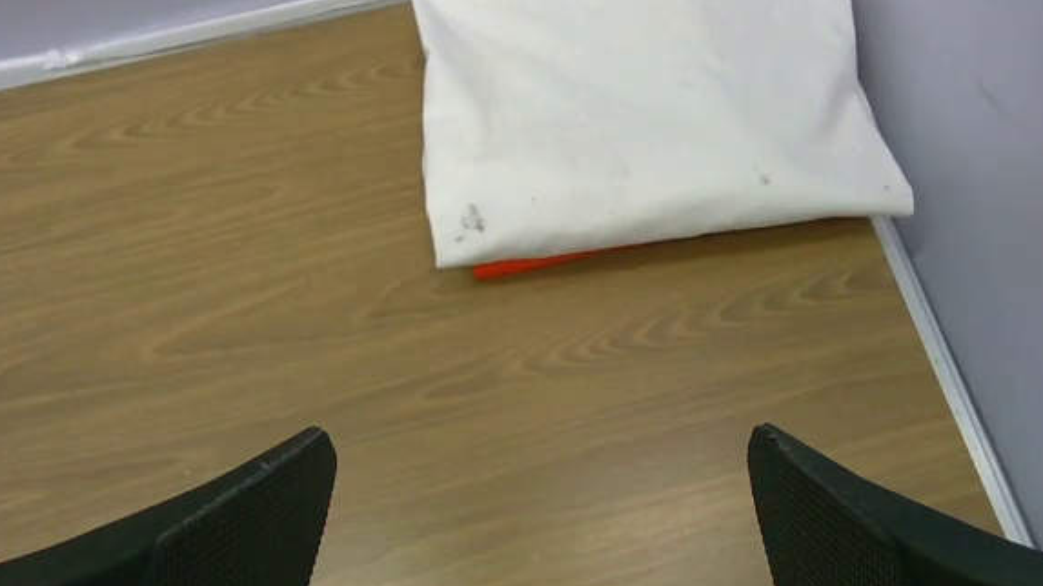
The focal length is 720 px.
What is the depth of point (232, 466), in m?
0.40
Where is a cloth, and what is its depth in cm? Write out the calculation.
Pixel: (643, 82)
Endpoints: (424, 112), (854, 61)
Size in pixels = √((854 - 424)² + (112 - 61)²) = 433 px
Real size ≈ 26.3 cm
Distance = focal length × real size / size in pixels = 720 × 26.3 / 433 = 43.7 cm
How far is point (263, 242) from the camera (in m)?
0.45
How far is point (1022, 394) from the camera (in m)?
0.38
